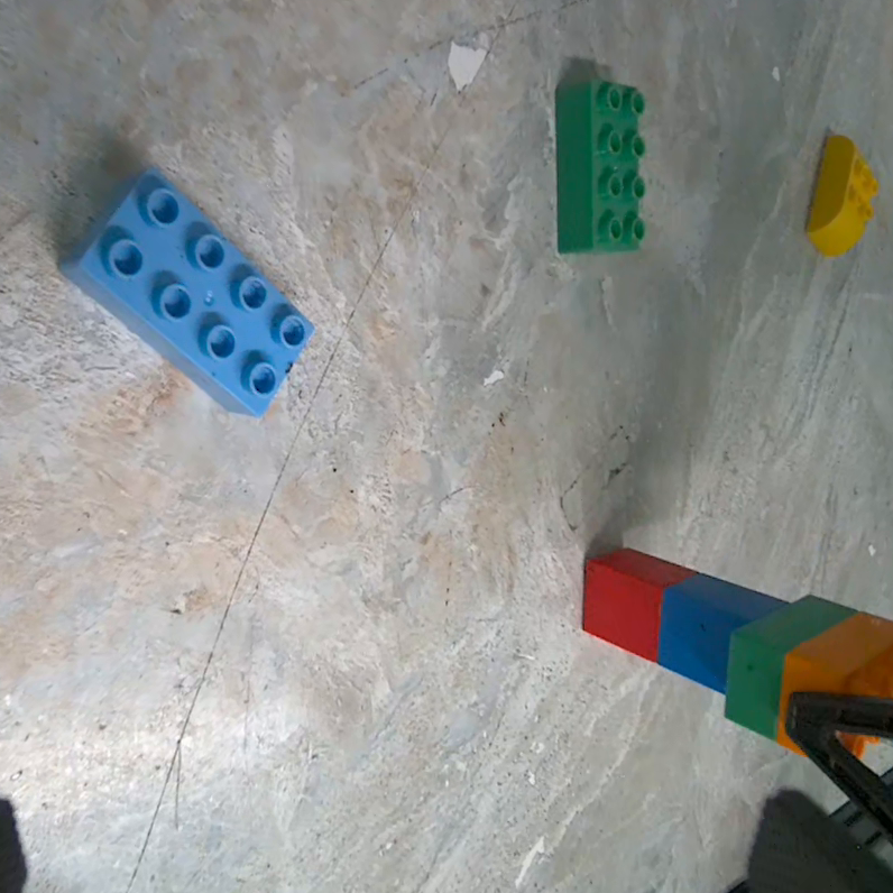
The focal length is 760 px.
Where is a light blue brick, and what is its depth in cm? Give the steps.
Pixel: (155, 263)
Edges: (104, 218), (288, 371)
Size in pixels = √((288 - 104)² + (371 - 218)²) = 239 px
Physical size ≈ 6.4 cm
Depth = focal length · physical size / size in pixels = 760 · 6.4 / 239 = 20.4 cm
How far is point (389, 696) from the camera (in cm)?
28.2
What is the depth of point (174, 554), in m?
0.226
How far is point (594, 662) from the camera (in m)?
0.358
